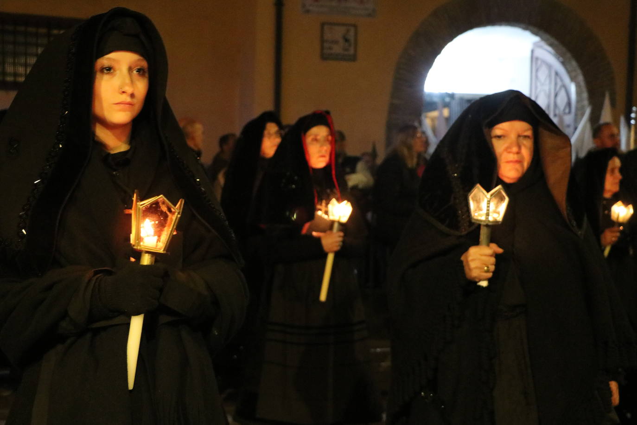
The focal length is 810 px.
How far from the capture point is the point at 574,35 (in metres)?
12.3

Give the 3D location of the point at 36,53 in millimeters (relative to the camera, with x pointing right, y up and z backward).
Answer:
(-3782, 2138, -10914)

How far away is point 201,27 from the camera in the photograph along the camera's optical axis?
11.5m

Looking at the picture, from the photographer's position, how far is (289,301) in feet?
18.2

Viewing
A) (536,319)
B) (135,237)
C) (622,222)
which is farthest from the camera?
(622,222)

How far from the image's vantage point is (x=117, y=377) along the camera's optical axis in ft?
8.31

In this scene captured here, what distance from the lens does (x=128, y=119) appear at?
9.41 feet

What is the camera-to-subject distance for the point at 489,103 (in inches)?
153

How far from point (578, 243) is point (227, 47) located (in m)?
8.68

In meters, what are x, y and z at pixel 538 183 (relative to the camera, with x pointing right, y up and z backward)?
(1.06, 0.14, -3.90)

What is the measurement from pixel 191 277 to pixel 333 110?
8683 mm

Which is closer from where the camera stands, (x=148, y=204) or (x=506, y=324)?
(x=148, y=204)

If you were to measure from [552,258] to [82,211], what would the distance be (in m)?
2.11

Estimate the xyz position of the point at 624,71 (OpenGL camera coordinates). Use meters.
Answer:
(4.69, 2.16, -12.45)

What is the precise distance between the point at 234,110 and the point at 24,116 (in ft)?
30.1

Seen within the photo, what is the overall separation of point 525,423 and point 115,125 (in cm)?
208

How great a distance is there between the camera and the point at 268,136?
647 cm

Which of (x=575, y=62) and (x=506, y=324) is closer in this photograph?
(x=506, y=324)

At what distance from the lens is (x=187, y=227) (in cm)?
292

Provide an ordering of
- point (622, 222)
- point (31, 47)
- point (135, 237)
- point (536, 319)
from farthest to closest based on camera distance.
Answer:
point (31, 47) > point (622, 222) > point (536, 319) > point (135, 237)

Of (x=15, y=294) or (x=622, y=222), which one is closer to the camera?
(x=15, y=294)

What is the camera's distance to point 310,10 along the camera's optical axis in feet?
36.6

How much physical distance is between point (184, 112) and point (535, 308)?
852cm
